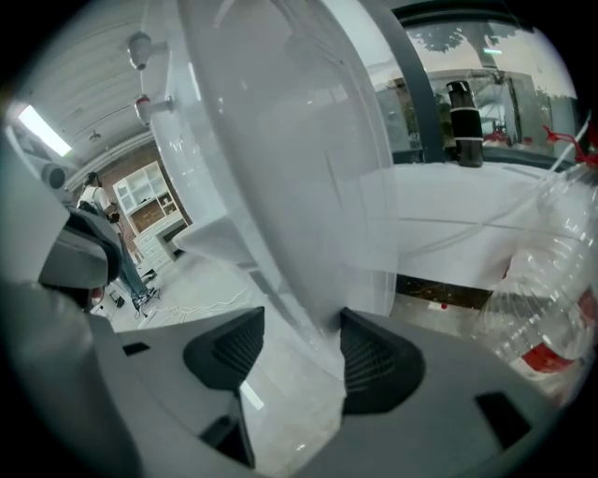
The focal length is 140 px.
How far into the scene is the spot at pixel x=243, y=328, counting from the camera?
That's 0.07 m.
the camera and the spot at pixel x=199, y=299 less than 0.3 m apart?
No.
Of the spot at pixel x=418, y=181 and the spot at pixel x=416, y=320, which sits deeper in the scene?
That would be the spot at pixel x=416, y=320.
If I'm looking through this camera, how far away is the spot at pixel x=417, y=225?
The spot at pixel x=417, y=225 sits about 0.29 m away.
